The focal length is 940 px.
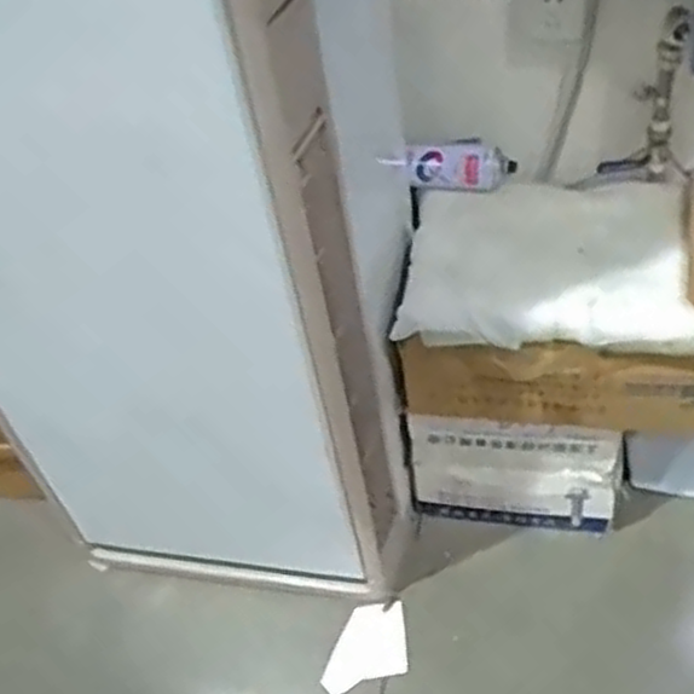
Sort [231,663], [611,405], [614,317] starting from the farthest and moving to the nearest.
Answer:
1. [231,663]
2. [611,405]
3. [614,317]

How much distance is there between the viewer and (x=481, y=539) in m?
1.618

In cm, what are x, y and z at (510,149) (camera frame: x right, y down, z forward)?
(25.9, -30.9, 148.6)

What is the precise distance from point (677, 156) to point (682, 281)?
24.4cm

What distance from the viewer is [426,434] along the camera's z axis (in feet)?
5.006

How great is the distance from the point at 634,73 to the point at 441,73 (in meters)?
0.280

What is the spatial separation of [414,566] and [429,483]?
15.7cm

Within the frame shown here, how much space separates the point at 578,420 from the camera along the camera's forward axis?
4.587ft

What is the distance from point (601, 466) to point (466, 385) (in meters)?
0.284

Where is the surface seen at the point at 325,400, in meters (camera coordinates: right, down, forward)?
(-0.026, 0.069, 1.201)

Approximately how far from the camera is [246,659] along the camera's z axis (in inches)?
60.35

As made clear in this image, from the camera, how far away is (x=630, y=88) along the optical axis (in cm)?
139.0

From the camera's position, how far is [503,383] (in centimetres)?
136.7

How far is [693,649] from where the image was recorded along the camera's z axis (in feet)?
5.091

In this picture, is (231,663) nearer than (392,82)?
No

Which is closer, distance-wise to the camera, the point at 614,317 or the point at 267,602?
the point at 614,317

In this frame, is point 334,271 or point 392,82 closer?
point 334,271

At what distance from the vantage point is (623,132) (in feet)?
4.750

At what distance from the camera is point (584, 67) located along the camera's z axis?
1.361 meters

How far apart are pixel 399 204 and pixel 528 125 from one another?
23.4 centimetres

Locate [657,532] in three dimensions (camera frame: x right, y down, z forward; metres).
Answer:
(0.548, 0.327, 1.599)

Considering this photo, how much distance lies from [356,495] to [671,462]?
1.957ft

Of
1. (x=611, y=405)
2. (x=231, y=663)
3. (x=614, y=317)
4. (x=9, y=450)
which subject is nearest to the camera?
(x=614, y=317)
